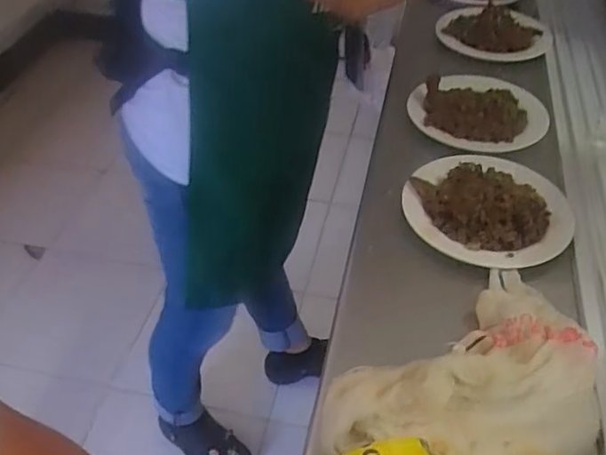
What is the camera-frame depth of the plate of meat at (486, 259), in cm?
54.4
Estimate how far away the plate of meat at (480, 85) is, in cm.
67.1
